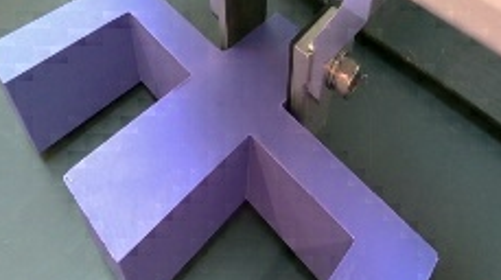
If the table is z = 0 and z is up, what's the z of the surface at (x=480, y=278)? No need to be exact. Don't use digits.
Zero centimetres.
